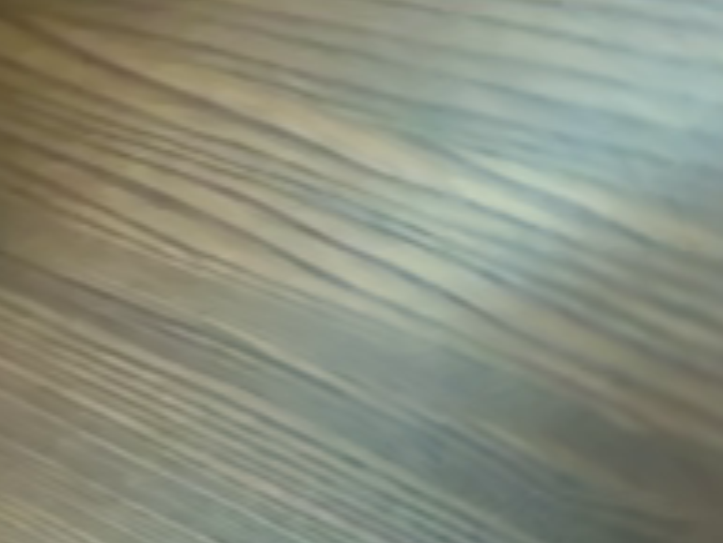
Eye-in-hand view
What's the distance to pixel <170, 151> from the camera position?
Answer:
In this image, the depth of pixel <170, 151> is roughly 0.354 m.
Camera-to-pixel <646, 410> range?
Answer:
The camera is separated from pixel <646, 410> by 0.330 m.
Pixel <211, 335> is how far from the camera?
Answer:
The distance from the camera to pixel <211, 335> is 0.356 m.
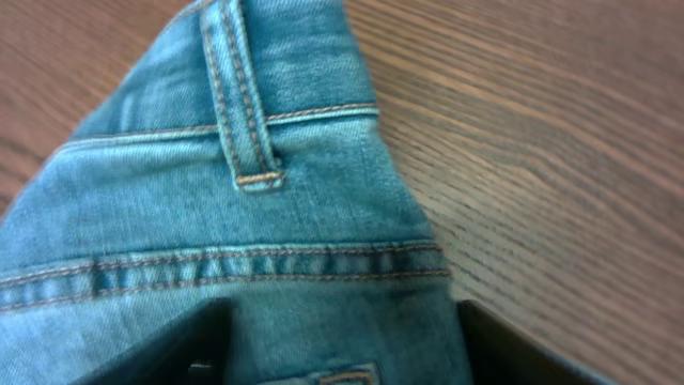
What's the distance to pixel <150, 245> from the camera position?
Answer:
In this image, the depth of pixel <150, 245> is roughly 0.089 m.
Camera-to-pixel <265, 212> range?
Answer:
The camera is separated from pixel <265, 212> by 0.093 m.
Pixel <117, 39> is how far from the camera?
Answer:
The distance from the camera to pixel <117, 39> is 0.166 m.
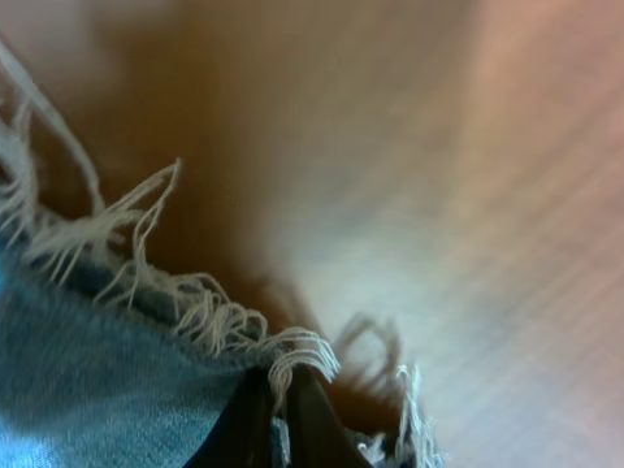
What's the distance to pixel <204, 194> from the camera position?
Answer:
In this image, the depth of pixel <204, 194> is roughly 0.079 m.
Camera-to-pixel <566, 46> range?
Answer:
The camera is separated from pixel <566, 46> by 0.086 m.
Pixel <268, 43> is how far from the camera?
Answer:
The distance from the camera to pixel <268, 43> is 0.072 m.
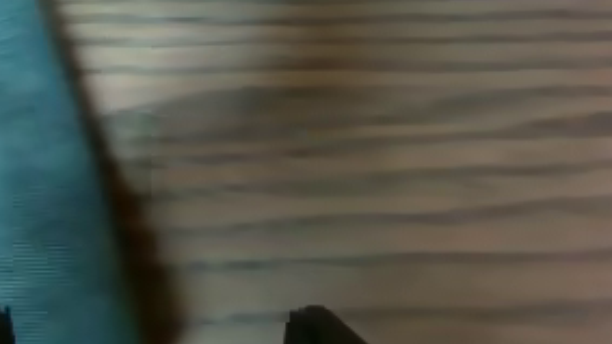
What's the distance to pixel <331, 48> from the camera position?
Answer:
In this image, the depth of pixel <331, 48> is roughly 0.142 m.
Camera-to-pixel <76, 178> range?
Answer:
The camera is separated from pixel <76, 178> by 0.136 m.
Pixel <546, 137> is how far from the camera?
Answer:
The distance from the camera to pixel <546, 137> is 0.149 m.
